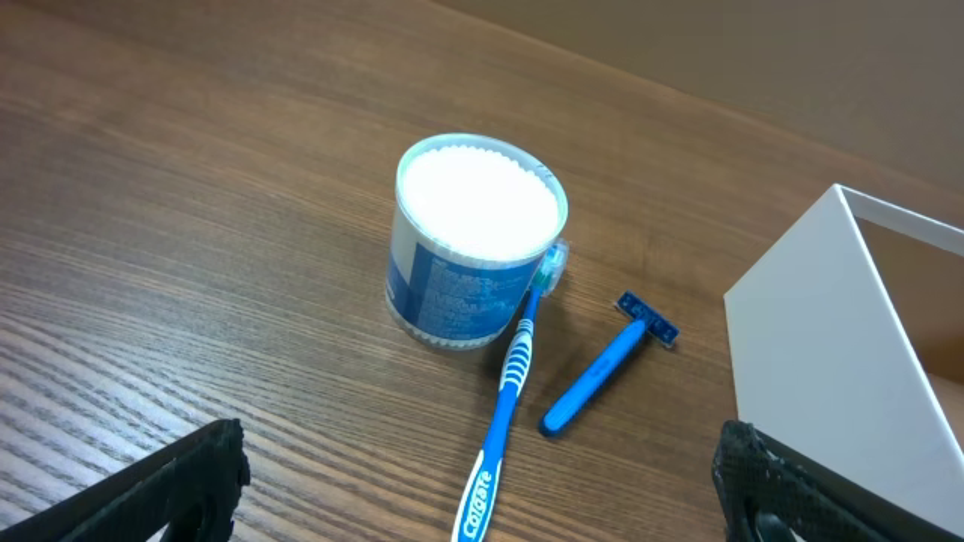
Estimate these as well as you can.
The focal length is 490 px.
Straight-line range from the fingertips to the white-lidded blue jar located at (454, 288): thirteen centimetres.
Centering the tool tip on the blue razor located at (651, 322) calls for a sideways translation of ten centimetres to the right.
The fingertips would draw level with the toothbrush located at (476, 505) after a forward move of seven centimetres.
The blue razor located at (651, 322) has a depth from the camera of thirty centimetres.
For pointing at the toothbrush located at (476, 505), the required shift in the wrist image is down.
